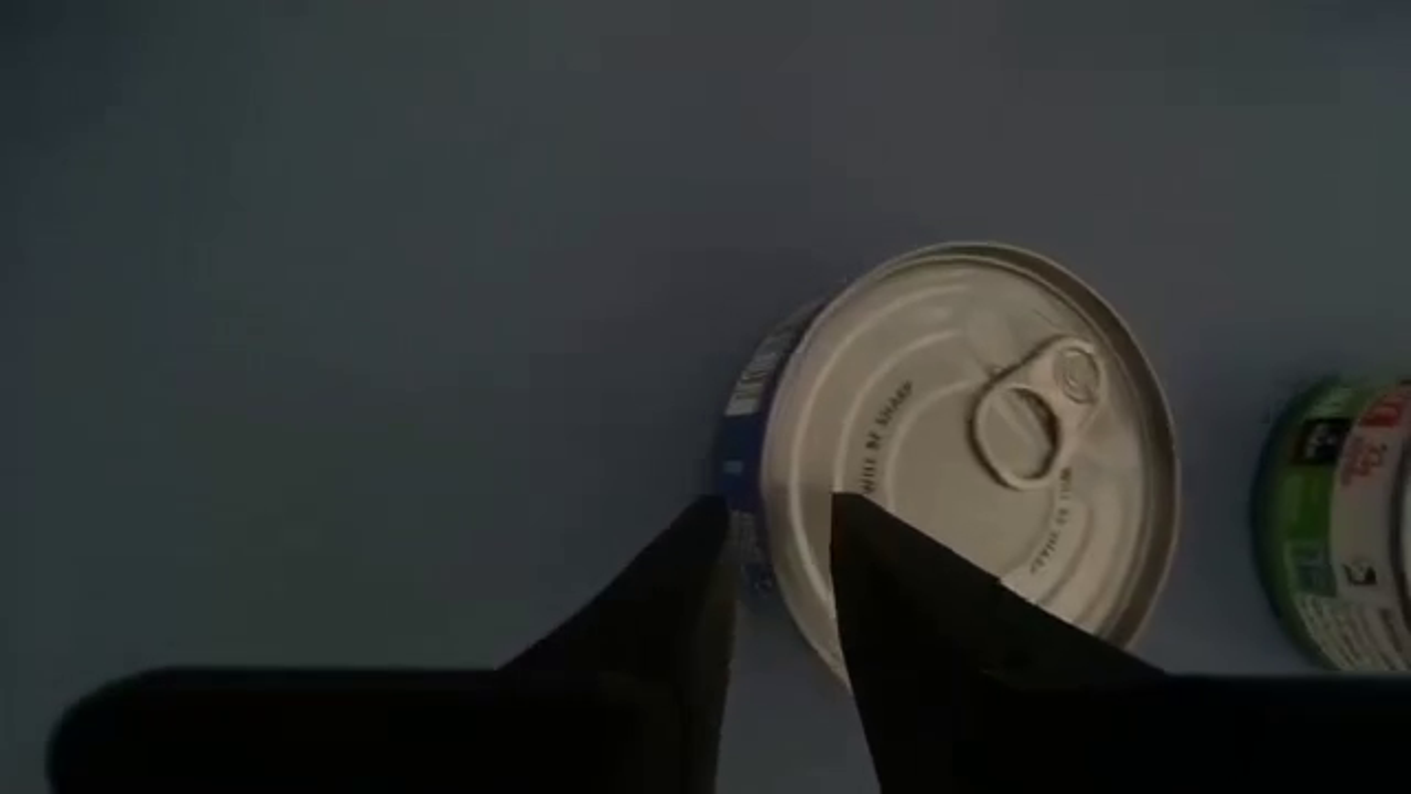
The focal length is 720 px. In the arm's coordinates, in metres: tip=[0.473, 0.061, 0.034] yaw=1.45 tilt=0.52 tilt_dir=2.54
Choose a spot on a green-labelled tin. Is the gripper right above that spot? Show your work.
Green-labelled tin: pixel (1330, 492)
Where the gripper would land: (769, 522)
Gap right in the image ≈ 0.147 m
Gap up in the image ≈ 0.003 m
Image right, in the arm's axes = (cos(yaw), sin(yaw)) = (cos(1.45), sin(1.45)) = (0.121, 0.993)
Image up, in the arm's axes = (-sin(yaw), cos(yaw)) = (-0.993, 0.121)
Move = gap right · image right + gap up · image up = 0.147 · (0.121, 0.993) + 0.003 · (-0.993, 0.121) = (0.015, 0.146) m
New position = tip + move = (0.473, 0.061) + (0.015, 0.146) = (0.488, 0.207) m
Distance to move = √(0.015² + 0.146²) = 0.147 m
Lined up (within 0.02 m)? 0.147 ≥ 0.02, so no
